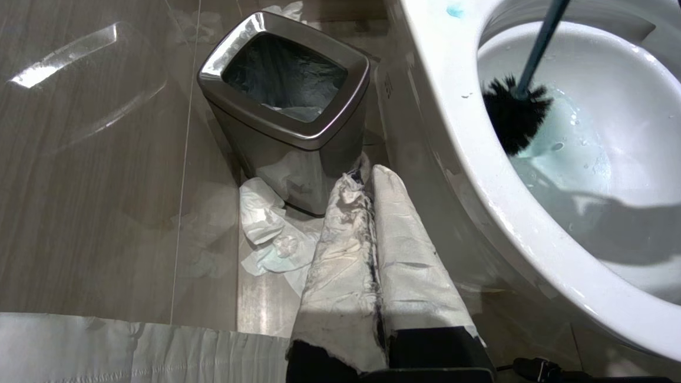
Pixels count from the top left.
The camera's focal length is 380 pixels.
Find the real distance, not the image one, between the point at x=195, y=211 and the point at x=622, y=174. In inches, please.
23.6 inches
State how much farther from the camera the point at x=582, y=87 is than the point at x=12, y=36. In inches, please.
12.0 inches
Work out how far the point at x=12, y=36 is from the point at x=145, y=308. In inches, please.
10.9 inches
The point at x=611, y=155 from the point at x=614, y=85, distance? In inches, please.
3.8 inches
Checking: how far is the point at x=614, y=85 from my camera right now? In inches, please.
21.6 inches
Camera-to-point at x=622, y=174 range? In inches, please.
20.8 inches
